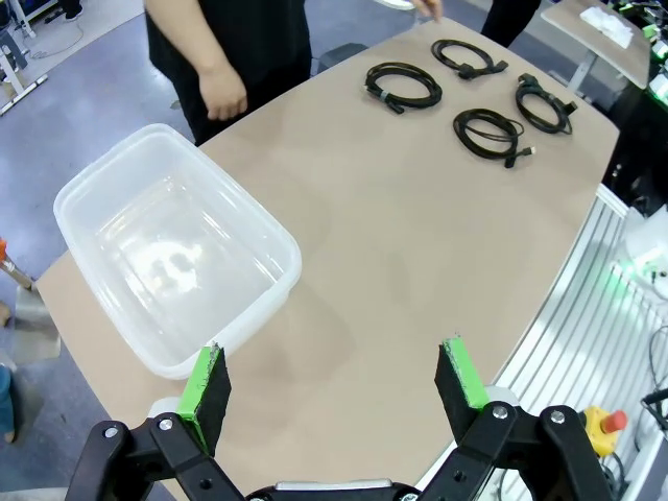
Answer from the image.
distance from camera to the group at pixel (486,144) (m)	0.668
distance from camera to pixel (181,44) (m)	0.550
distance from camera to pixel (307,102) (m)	0.686
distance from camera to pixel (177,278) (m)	0.501
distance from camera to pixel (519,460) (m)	0.091
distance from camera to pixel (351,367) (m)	0.465
